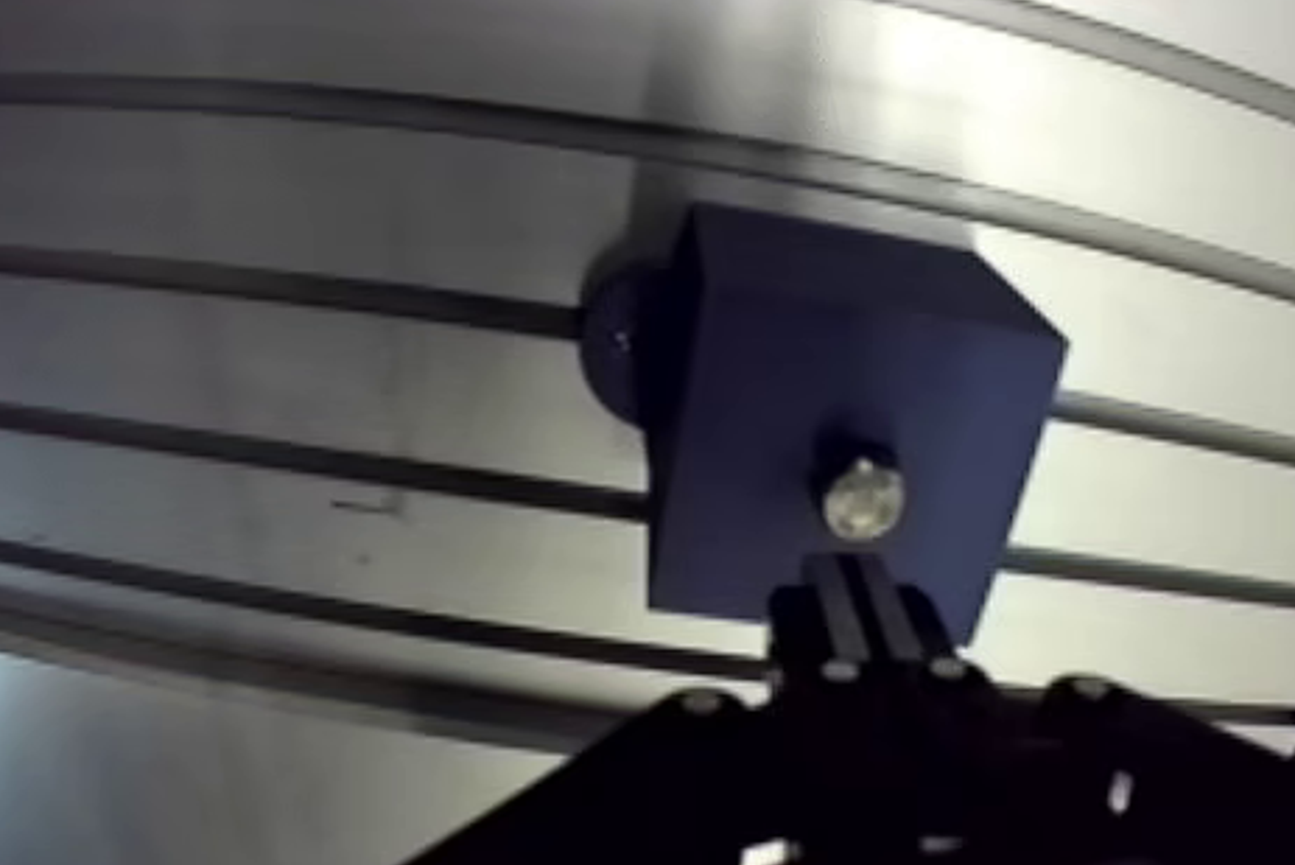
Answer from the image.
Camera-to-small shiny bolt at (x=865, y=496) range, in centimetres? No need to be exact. 21 centimetres
